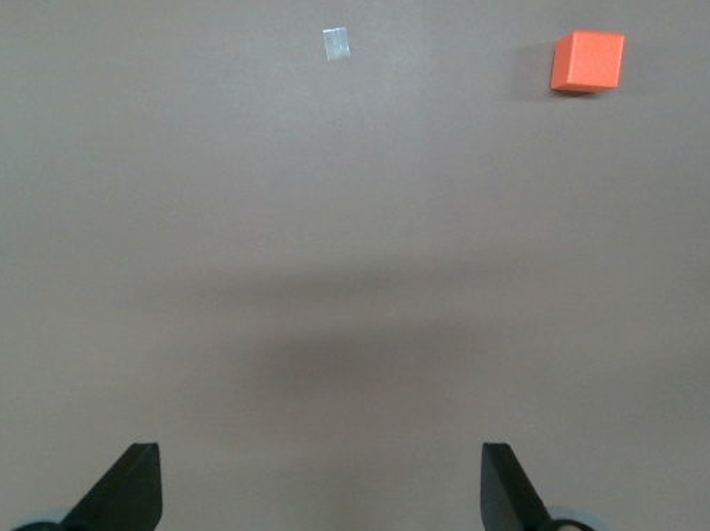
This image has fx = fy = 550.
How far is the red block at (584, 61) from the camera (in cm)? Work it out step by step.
Real size ≈ 6.1 cm
Edge pixels: (554, 59), (620, 64)
Size in the image = sqrt((620 - 554)^2 + (64 - 59)^2) = 66 px
Depth = focal length * real size / size in the image = 550 * 6.1 / 66 = 50.8 cm
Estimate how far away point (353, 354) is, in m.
0.61
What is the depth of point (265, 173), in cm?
57.5
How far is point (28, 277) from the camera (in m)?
0.60
